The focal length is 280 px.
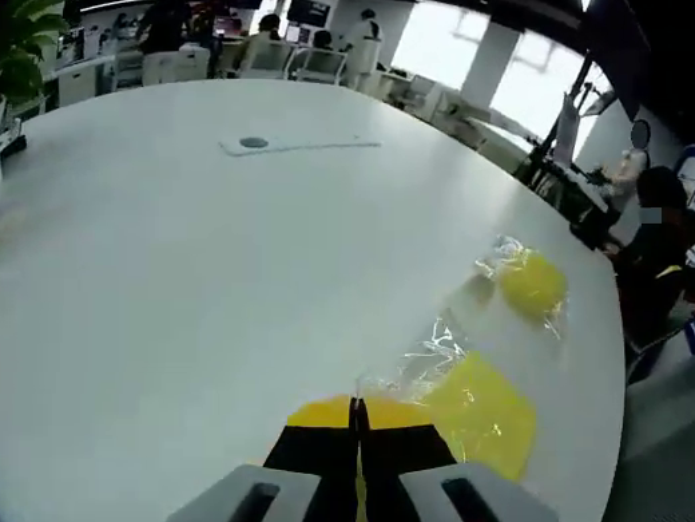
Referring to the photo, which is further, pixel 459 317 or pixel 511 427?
pixel 459 317

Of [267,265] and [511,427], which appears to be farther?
[267,265]

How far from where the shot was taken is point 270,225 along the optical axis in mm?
246

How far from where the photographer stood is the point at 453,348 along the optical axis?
0.199 m

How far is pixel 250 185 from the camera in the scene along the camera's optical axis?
0.285m

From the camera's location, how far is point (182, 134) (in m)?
0.347

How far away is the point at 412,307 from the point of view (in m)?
0.220

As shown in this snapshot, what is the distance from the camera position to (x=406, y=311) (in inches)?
8.48

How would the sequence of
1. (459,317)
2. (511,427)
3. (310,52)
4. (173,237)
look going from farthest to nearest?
1. (310,52)
2. (459,317)
3. (173,237)
4. (511,427)

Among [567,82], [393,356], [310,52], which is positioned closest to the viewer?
[393,356]

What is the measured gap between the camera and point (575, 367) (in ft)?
0.705

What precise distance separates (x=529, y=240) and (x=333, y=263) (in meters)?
0.364

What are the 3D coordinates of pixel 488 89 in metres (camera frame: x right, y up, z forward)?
(2.318, 2.883, 3.658)

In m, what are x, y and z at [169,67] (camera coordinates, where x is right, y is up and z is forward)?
(-1.611, 1.727, 1.706)

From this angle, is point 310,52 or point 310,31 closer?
point 310,52

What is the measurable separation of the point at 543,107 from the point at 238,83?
15.110 ft

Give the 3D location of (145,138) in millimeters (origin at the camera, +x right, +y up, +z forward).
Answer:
(-306, 184, 316)

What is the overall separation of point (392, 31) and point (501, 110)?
2756mm

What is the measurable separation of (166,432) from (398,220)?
0.293 meters

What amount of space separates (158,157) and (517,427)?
434 millimetres

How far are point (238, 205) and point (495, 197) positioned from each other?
0.472 m

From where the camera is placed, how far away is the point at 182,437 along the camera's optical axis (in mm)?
106

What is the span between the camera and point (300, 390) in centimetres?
14.7
